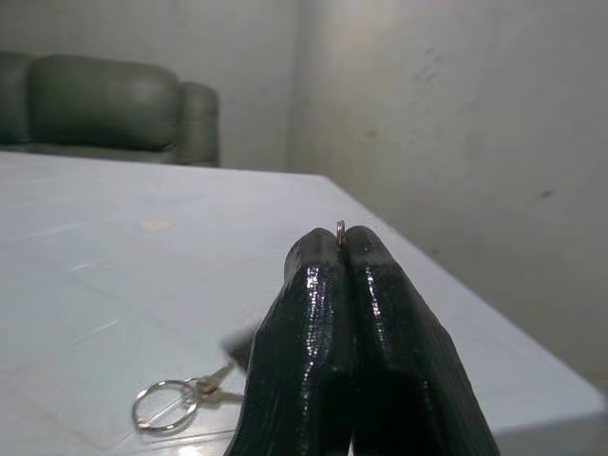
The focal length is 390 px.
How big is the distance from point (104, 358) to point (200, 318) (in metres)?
0.08

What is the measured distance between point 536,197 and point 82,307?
59.2 cm

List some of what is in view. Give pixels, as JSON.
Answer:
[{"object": "ring", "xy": [167, 405]}]

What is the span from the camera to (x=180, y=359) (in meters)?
0.29

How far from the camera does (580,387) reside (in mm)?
311

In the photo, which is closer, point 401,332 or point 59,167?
point 401,332

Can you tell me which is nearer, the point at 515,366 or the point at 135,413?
the point at 135,413

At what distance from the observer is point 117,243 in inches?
18.10

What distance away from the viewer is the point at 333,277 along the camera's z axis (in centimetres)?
7.1

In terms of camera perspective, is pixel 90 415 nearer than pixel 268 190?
Yes

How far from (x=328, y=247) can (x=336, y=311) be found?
2.3cm

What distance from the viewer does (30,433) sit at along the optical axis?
22.1cm

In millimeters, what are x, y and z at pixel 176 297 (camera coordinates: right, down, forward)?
(-123, 72, 369)

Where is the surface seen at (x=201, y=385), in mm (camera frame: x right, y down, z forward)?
(-71, 112, 265)

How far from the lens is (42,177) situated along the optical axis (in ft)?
2.67

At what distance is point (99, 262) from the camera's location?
411 mm

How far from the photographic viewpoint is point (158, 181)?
0.83 meters

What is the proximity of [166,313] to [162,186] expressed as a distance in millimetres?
524
